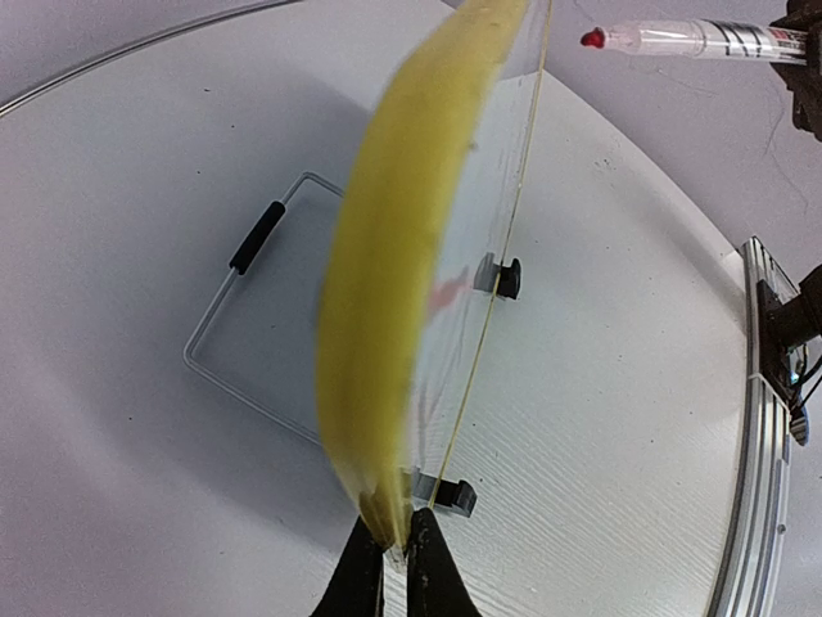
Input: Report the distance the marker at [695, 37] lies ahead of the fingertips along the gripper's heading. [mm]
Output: 25 mm
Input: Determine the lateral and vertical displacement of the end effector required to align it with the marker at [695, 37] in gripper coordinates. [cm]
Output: right 6.5 cm, up 11.0 cm
